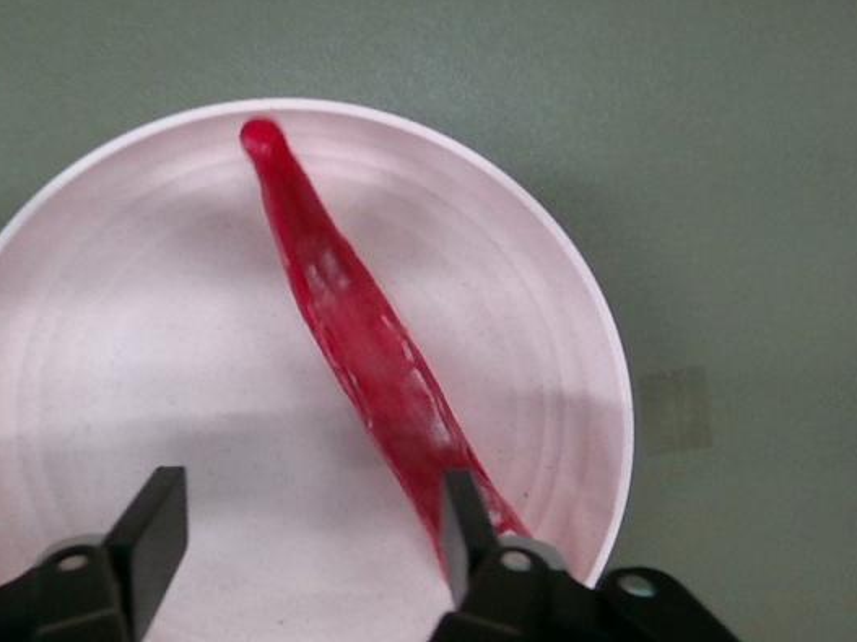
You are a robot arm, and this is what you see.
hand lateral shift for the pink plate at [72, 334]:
7.5 cm to the left
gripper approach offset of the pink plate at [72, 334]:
3.0 cm
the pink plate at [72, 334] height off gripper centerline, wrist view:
3.7 cm up
